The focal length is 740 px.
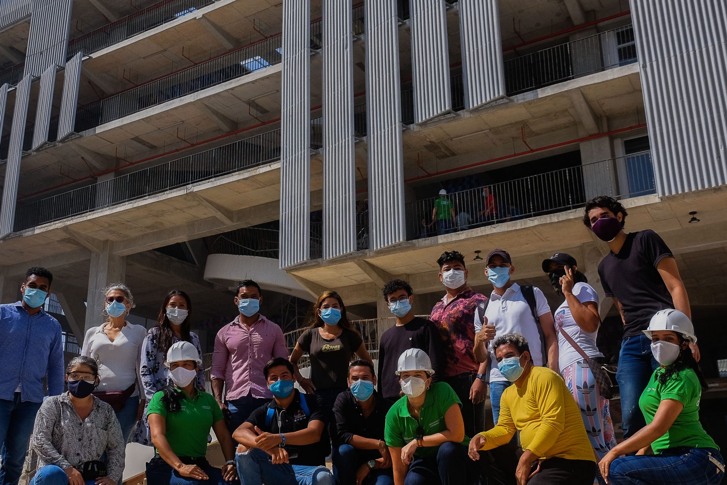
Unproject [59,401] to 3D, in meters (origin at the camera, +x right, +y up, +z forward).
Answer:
(-2.16, -1.13, 5.17)

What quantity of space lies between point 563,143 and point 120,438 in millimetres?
14591

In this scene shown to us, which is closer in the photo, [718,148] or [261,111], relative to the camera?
[718,148]

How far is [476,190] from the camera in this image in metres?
17.8

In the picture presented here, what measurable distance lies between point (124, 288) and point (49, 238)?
18.5 metres

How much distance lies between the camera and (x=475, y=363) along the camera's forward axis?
5854mm

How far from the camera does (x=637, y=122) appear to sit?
17102mm

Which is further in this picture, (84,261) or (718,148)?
(84,261)

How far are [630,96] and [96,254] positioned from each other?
53.3 ft

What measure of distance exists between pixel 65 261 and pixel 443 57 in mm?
14251

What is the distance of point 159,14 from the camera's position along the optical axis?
24809 millimetres

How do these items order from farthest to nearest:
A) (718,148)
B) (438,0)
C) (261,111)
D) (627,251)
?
(261,111) → (438,0) → (718,148) → (627,251)

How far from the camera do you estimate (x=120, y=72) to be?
82.2 feet

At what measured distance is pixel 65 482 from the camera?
4.94 m

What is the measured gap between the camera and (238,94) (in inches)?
846

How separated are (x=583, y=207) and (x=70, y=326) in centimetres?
2069

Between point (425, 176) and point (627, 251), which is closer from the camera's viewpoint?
point (627, 251)

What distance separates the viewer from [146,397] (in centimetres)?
573

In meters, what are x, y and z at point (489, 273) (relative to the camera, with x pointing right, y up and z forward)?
(1.02, -0.25, 5.98)

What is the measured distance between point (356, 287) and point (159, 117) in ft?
27.3

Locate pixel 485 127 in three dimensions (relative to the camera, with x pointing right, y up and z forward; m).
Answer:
(2.90, 2.73, 17.65)

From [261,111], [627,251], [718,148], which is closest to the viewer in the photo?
[627,251]

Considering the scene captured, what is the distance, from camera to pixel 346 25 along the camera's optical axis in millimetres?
18933
